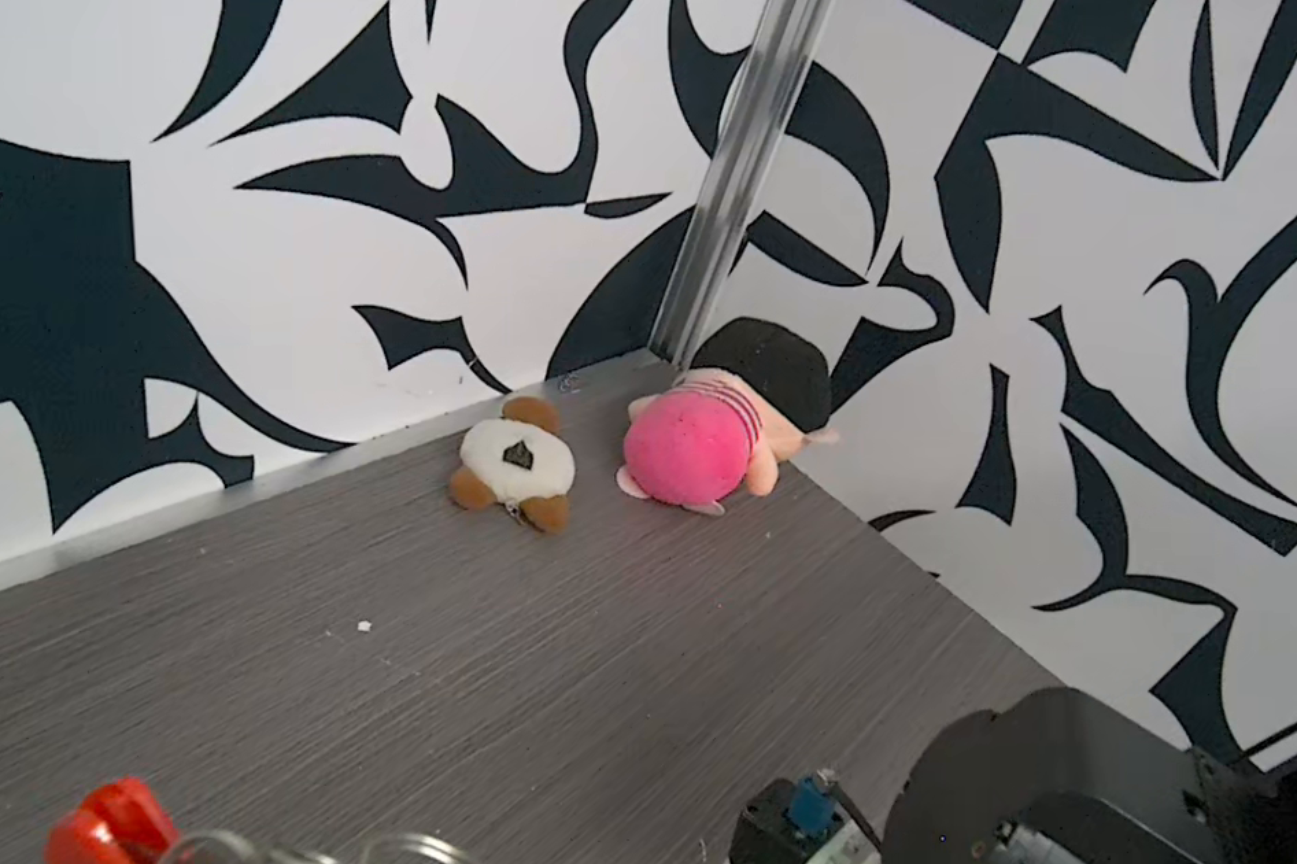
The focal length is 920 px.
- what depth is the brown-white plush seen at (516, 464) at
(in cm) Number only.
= 59.8
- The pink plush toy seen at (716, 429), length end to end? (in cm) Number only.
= 17.0
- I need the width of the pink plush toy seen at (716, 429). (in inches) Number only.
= 3.8
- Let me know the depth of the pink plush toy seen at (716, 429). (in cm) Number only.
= 63.0
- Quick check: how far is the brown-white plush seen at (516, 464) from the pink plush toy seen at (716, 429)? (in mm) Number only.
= 141
